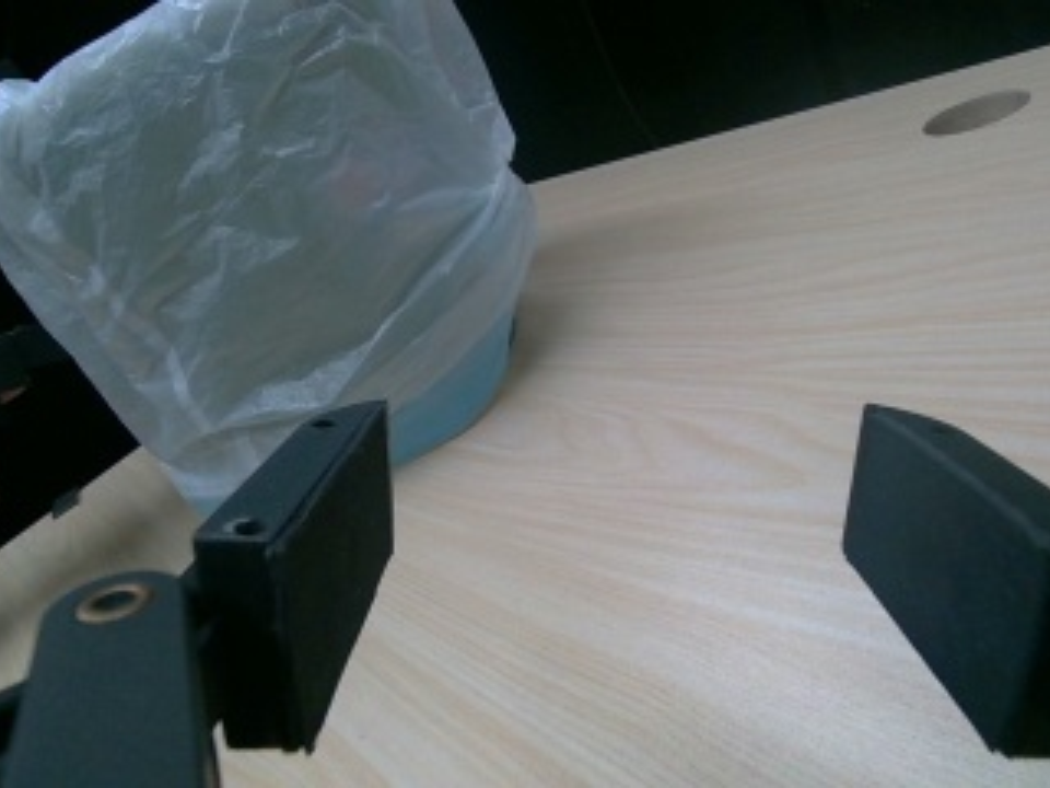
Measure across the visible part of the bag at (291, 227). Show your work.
Real size ≈ 22.1 cm
Edge pixels: (63, 342), (506, 120)
Size in the image = sqrt((506 - 63)^2 + (342 - 120)^2) = 496 px
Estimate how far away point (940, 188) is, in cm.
32.5
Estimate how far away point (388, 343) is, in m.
0.319
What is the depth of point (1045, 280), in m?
0.236
